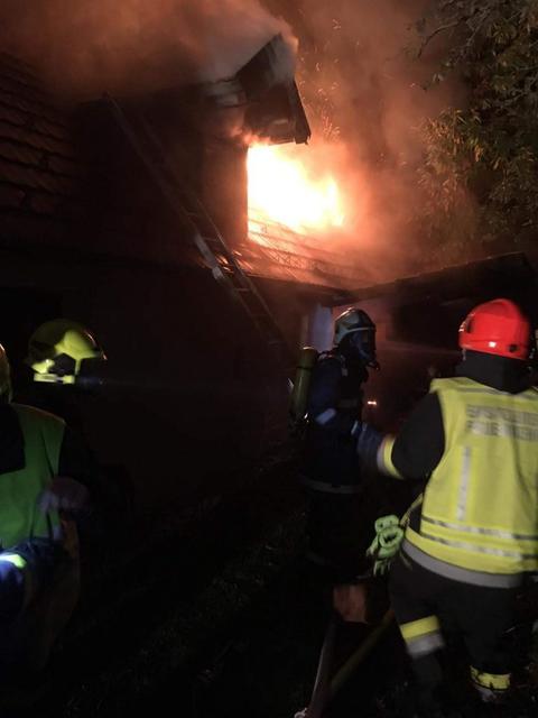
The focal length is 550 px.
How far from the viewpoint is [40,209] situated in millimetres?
4805

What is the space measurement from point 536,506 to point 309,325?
685cm

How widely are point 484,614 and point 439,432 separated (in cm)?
89

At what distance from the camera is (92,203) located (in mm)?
5477

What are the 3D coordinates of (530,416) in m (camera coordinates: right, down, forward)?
(1.29, 0.28, 2.68)

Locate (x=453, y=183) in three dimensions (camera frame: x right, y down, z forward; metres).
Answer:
(3.89, -3.70, 11.54)

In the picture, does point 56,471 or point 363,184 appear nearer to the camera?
point 56,471

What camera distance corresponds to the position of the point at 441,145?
10523mm

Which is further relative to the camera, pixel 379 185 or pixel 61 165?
pixel 379 185

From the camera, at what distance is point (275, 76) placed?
7.42 meters

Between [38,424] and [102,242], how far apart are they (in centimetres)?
333

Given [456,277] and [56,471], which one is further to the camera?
[456,277]

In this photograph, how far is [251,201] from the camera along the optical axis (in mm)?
9688

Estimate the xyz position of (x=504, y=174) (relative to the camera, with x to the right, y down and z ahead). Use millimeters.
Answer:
(4683, -3660, 10844)

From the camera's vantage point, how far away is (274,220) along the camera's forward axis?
9812mm

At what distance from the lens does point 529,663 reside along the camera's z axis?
11.4ft

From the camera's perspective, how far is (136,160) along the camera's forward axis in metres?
6.23

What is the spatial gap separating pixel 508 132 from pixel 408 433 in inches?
388

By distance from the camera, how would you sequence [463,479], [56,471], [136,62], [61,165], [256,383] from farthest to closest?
[256,383]
[136,62]
[61,165]
[463,479]
[56,471]

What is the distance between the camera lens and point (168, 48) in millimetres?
7250

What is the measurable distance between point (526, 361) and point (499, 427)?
0.41 meters

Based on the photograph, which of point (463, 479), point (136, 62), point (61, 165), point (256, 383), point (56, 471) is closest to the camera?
point (56, 471)

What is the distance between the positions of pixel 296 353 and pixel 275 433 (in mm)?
2563
